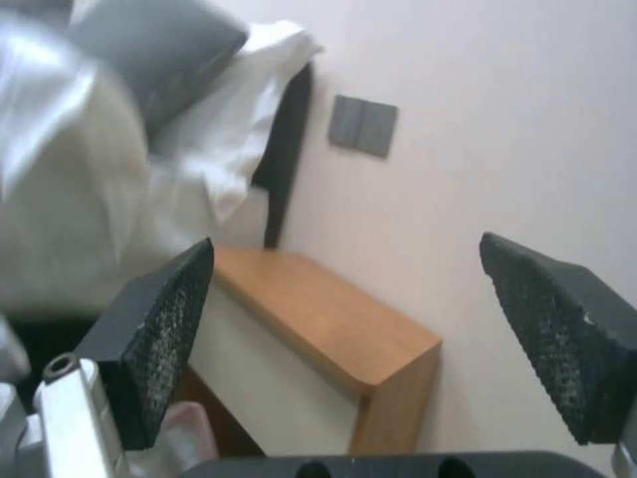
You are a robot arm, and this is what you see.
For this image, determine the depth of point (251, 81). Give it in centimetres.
54.2
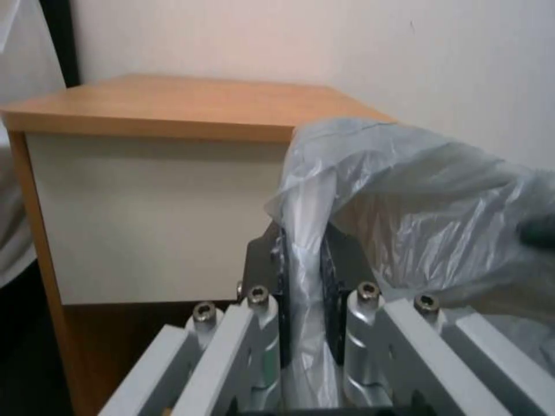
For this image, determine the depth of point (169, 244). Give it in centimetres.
30.7
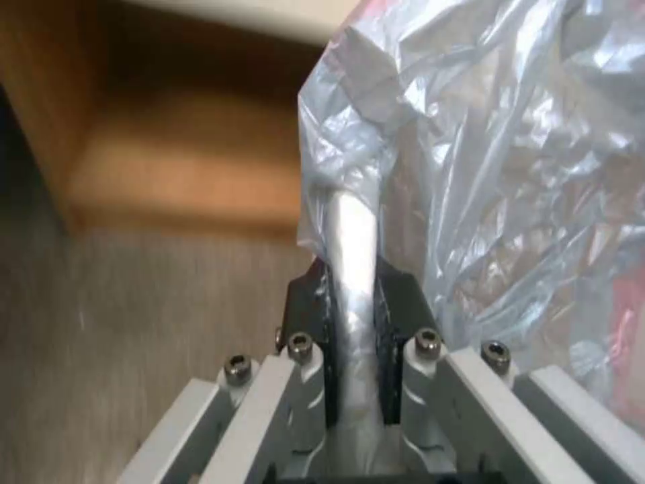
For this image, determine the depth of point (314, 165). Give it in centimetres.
14.1
